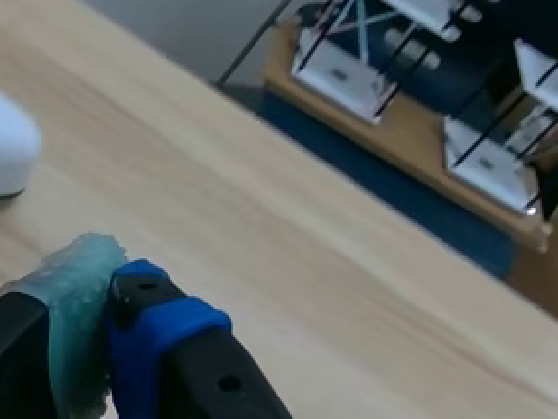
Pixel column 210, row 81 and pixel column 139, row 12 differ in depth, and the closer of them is pixel column 139, row 12.
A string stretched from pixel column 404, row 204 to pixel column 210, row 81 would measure 0.72 m.
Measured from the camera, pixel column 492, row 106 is 1.39 m away.
